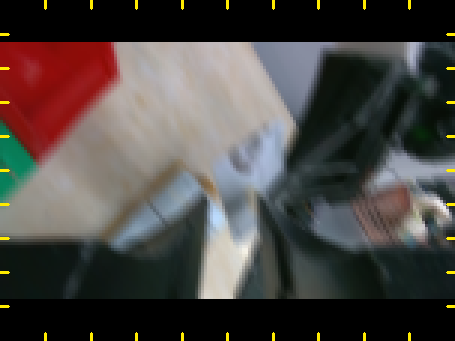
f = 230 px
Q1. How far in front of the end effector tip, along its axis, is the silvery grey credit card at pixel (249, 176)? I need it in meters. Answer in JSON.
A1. {"result_m": 0.009}

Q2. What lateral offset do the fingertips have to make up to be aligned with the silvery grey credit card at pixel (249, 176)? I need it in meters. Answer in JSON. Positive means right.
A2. {"right_m": 0.011}

